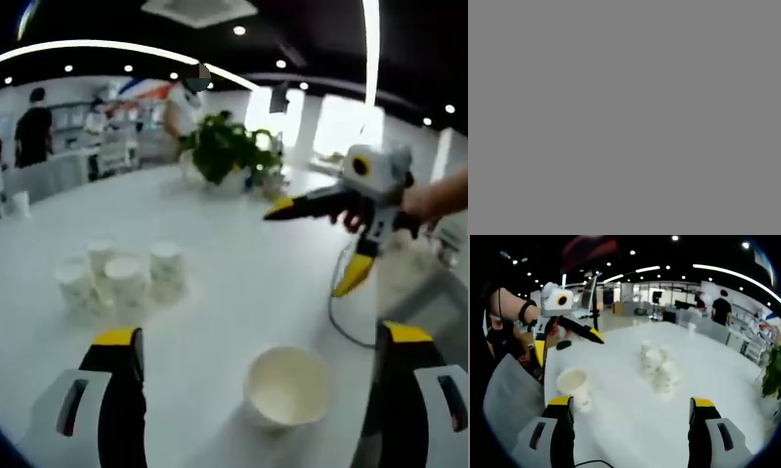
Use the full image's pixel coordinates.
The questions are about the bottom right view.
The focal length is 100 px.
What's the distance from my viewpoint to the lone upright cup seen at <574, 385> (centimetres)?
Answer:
19.1 cm.
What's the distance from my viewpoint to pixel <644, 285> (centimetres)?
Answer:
460.0 cm.
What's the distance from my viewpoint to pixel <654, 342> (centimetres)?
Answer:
58.2 cm.
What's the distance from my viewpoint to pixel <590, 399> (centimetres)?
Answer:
24.6 cm.
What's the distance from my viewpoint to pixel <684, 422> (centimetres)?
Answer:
18.3 cm.
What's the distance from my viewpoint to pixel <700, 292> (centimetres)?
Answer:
196.6 cm.
